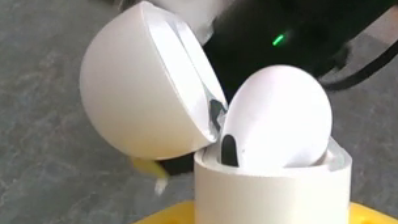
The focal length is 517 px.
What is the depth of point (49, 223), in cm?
36.4
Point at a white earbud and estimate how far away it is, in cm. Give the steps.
Pixel: (277, 122)
Edge pixels: (226, 120), (332, 115)
Size in pixels = sqrt((332 - 226)^2 + (120 - 115)^2) = 106 px
True size: about 1.5 cm
Depth = focal length * true size / size in pixels = 517 * 1.5 / 106 = 7.3 cm
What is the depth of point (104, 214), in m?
0.381
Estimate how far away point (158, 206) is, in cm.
39.9
